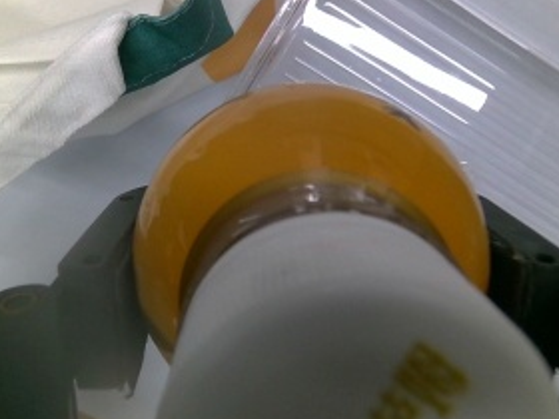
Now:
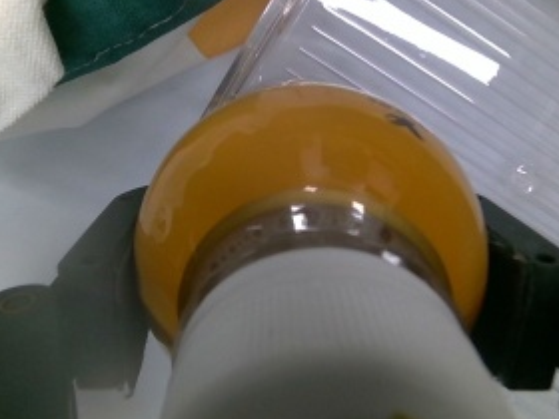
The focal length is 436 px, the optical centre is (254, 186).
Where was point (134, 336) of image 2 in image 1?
on the gripper
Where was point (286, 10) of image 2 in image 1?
[275, 46]
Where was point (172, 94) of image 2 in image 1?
[187, 110]
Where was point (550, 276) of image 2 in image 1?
on the gripper
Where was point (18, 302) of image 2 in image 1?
on the gripper
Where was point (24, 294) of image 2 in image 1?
on the gripper
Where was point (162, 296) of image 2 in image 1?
on the gripper
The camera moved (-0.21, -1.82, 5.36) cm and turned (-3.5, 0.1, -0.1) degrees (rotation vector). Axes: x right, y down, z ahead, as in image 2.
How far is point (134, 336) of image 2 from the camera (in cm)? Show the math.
In image 1: it moves with the camera, so can't triangulate
Estimated depth ≈ 8.2 cm
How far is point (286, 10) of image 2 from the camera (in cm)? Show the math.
In image 1: (275, 46)
Lens distortion: small
Without the rotation = (275, 46) rotated by (3.5, -0.1, 0.1) degrees = (275, 16)
Parallax in x = 275 - 286 = -11 px
Pixels from centre = 275 - 254 = 21 px
Depth = (focal length · move right - pixels from centre · move ahead) / parallax = (436 · (-0.21) - 21 · 5.36) / (-11) = (-91.56 - 112.56) / (-11) = -204.12 / (-11) = 18.6 cm
